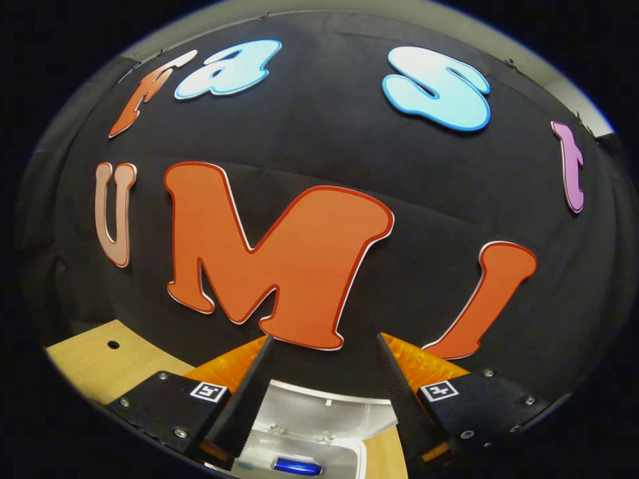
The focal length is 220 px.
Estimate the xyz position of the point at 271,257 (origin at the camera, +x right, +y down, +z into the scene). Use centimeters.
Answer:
(-6.4, 2.8, 28.0)

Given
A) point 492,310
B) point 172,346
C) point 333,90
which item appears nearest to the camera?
point 333,90

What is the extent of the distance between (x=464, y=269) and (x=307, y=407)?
52.0cm

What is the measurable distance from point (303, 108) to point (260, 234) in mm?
205

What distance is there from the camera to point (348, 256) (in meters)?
0.27

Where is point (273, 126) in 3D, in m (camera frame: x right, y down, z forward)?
(-0.063, -0.172, 0.246)

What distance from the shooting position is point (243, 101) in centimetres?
24.3

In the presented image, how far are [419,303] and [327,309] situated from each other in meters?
0.14

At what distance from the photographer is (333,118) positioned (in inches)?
9.29

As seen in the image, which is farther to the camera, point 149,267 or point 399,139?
point 149,267

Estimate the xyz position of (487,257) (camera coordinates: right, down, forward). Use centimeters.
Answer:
(24.9, 2.8, 24.4)

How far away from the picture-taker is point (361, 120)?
0.23 meters

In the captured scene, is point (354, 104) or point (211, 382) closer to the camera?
point (211, 382)

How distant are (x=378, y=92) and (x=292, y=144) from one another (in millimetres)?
151

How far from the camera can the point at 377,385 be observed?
33.9 cm

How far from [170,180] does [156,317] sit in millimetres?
388

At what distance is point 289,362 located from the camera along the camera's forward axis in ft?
1.13

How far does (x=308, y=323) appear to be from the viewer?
30.2cm

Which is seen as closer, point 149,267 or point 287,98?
point 287,98

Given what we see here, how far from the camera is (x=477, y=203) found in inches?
9.12

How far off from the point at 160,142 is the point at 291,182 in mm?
284

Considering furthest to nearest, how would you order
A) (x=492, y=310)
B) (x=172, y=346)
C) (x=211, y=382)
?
(x=172, y=346) → (x=492, y=310) → (x=211, y=382)

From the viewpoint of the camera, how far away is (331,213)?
257 millimetres
